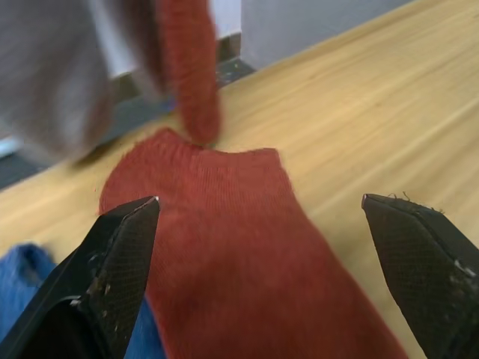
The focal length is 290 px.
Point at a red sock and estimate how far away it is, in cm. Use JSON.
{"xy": [248, 283], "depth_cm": 12.3}
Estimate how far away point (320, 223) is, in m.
0.139
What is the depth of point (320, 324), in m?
0.115
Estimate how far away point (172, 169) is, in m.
0.154
